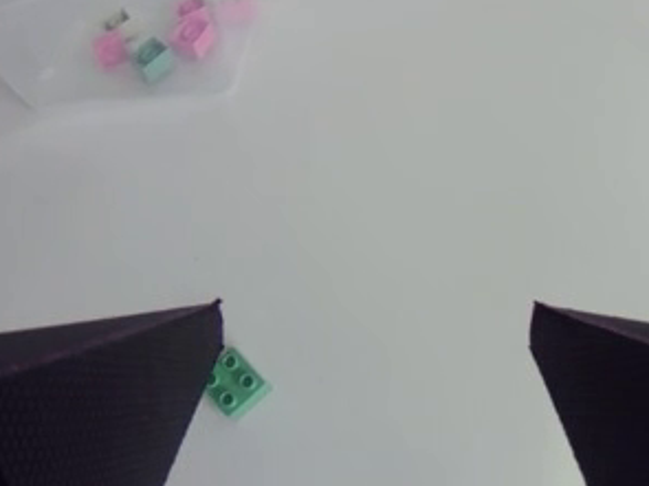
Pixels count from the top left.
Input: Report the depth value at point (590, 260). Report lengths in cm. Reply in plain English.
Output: Point (590, 260) sits 30.7 cm from the camera.
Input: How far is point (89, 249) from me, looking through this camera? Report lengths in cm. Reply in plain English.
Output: The z-distance from the camera to point (89, 249) is 36.1 cm.
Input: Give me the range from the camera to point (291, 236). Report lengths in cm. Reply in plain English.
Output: In camera coordinates, point (291, 236) has a depth of 34.5 cm.
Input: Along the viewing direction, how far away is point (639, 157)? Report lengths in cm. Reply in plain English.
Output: The picture puts point (639, 157) at a depth of 33.3 cm.
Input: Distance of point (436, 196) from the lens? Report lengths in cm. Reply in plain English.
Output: The distance from the camera to point (436, 196) is 34.3 cm.
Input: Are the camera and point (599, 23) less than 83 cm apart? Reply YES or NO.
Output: YES.
